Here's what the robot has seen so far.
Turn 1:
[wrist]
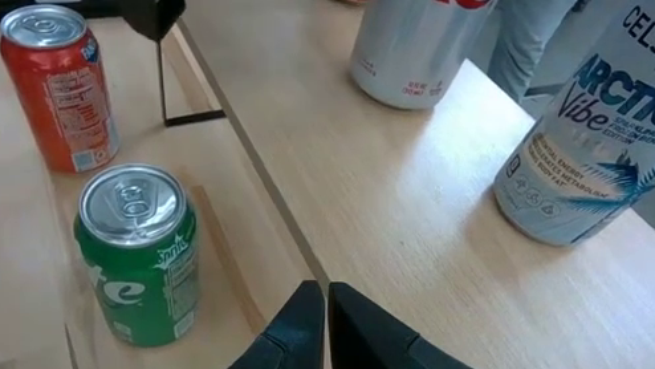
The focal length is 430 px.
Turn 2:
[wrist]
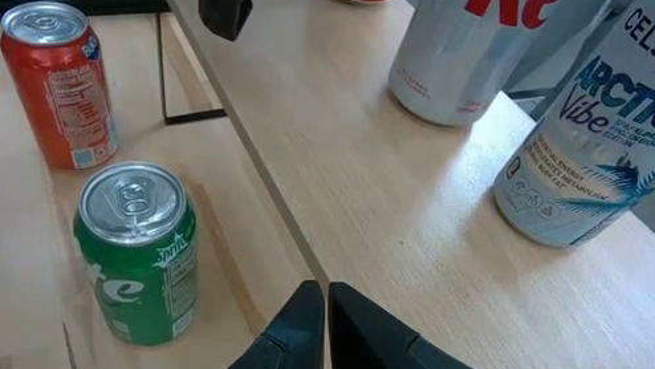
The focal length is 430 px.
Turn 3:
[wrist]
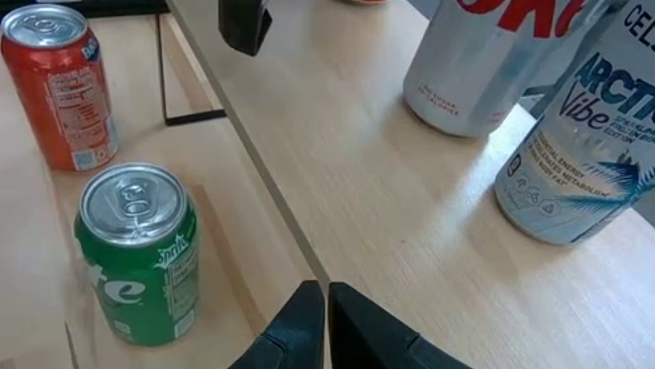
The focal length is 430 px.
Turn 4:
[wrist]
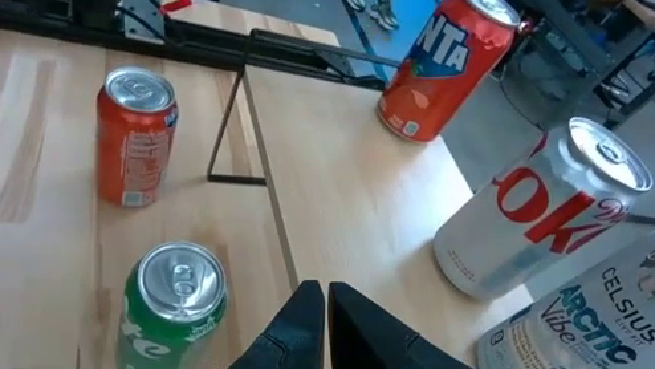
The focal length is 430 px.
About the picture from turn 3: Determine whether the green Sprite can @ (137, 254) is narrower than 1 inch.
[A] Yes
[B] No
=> B
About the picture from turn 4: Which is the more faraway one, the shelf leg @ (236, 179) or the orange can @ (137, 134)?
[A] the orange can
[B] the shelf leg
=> B
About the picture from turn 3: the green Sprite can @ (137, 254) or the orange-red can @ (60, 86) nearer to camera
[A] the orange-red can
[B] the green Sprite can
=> B
